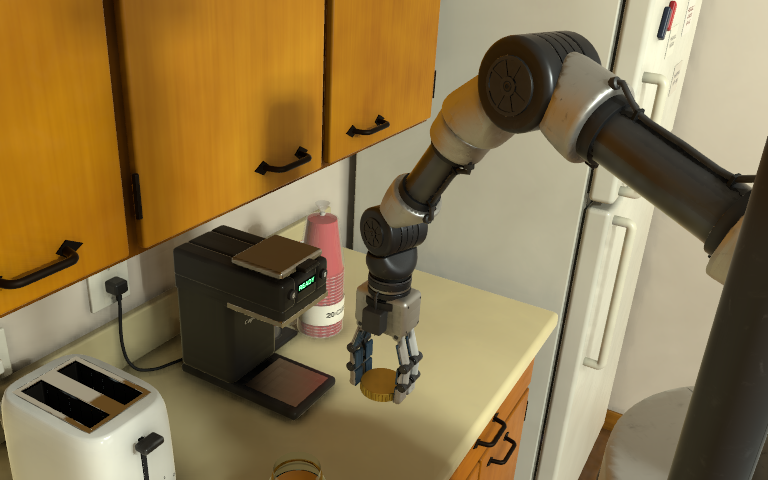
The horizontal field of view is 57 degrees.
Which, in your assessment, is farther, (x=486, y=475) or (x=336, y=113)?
(x=486, y=475)

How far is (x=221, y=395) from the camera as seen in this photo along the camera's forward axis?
126.2 centimetres

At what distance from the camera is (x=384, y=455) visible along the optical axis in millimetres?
1147

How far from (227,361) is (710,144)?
5.311 ft

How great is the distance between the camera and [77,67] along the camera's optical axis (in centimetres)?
71.6

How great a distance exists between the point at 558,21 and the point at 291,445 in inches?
38.77

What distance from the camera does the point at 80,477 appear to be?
911mm

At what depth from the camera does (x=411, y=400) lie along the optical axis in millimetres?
1279

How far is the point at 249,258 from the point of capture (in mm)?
1152

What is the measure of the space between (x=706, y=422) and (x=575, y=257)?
46.64 inches

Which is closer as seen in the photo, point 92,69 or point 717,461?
point 717,461

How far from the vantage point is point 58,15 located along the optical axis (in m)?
0.684

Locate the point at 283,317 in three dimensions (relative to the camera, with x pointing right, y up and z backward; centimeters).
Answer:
(-16.0, -12.3, -113.6)

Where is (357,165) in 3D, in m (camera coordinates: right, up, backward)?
(-0.068, 0.193, -1.848)

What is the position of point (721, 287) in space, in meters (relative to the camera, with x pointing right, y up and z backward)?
(1.072, -0.151, -2.270)

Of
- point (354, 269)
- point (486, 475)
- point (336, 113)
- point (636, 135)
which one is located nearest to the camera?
point (636, 135)

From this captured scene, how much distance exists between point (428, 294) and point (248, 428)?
585 millimetres

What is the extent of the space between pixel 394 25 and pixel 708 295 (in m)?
1.567

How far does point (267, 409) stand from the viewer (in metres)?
1.234

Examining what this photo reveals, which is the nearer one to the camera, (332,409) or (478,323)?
(332,409)

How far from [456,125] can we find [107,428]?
0.580 m

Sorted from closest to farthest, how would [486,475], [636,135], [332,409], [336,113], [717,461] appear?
[717,461]
[636,135]
[336,113]
[332,409]
[486,475]

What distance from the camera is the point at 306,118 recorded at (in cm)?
108.9
